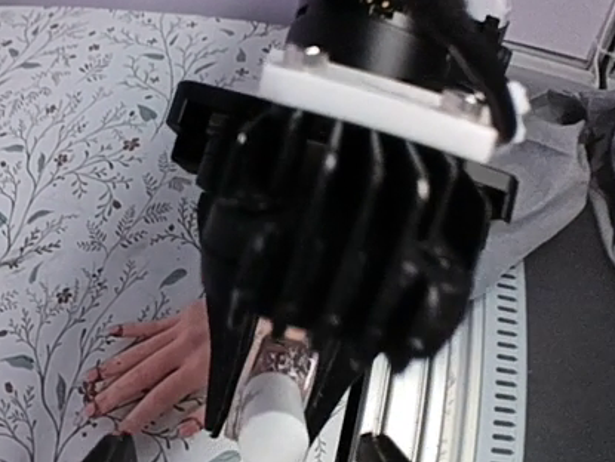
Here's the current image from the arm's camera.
1. From the camera's point of view, is the spot at pixel (294, 406) more than 280 mm away? Return a boolean.
false
2. In terms of distance from the camera, by what margin does the spot at pixel (113, 43) exceed the spot at pixel (306, 33)? Roughly is fine.
approximately 442 mm
3. Kindly provide the distance between the spot at pixel (306, 33) and the spot at pixel (494, 452). Roughly is fine.
approximately 321 mm
4. please estimate depth for the spot at pixel (494, 452)
Roughly is fine.
approximately 334 mm
5. Please tell me the depth of the spot at pixel (509, 228) as seen from the camera. Roughly is fine.
approximately 416 mm
6. what is distance of the spot at pixel (82, 299) to the camera
Roughly is fine.
approximately 380 mm
7. Distance of the spot at pixel (132, 350) from camera < 460 mm? Return a boolean.
true
8. From the spot at pixel (509, 228), how far is the spot at pixel (132, 350)? Roughly is fine.
approximately 321 mm
